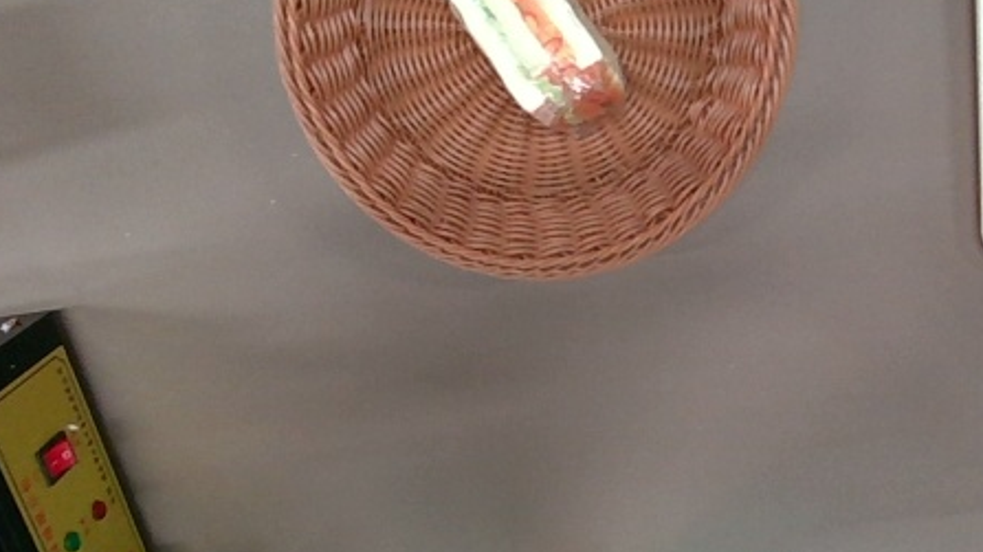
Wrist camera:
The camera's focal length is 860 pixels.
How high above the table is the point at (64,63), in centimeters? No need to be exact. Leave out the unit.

0

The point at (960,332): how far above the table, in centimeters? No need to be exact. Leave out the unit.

0

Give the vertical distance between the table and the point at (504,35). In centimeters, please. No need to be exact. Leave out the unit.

11

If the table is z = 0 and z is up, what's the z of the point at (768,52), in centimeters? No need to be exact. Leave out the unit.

6

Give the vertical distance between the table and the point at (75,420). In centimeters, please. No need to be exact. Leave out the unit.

3

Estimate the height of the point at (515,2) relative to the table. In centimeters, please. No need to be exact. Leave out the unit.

10

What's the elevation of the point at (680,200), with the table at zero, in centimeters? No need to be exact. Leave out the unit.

5

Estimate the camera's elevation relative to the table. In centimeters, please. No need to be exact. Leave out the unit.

55

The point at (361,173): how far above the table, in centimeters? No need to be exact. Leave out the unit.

5

